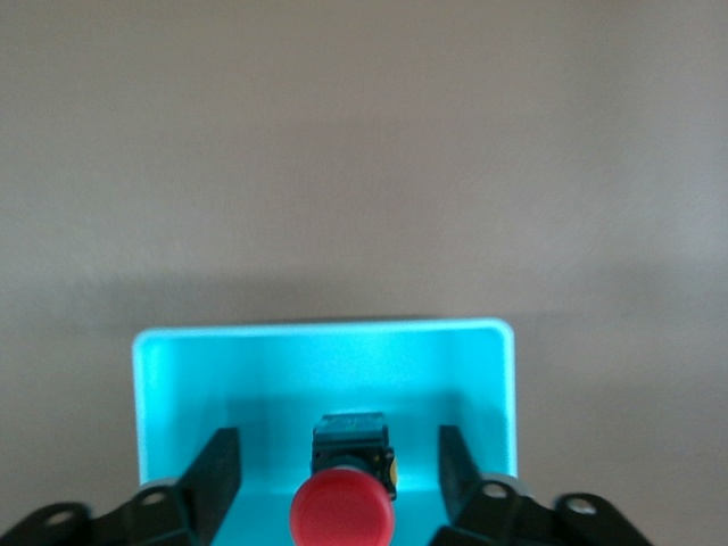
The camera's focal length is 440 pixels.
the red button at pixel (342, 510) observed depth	6.0 inches
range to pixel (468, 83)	8.9 inches
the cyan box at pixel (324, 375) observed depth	9.2 inches
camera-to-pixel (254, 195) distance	9.1 inches
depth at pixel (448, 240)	9.0 inches
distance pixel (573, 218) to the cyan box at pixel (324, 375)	6.0 inches
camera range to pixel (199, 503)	4.6 inches
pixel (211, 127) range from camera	9.1 inches
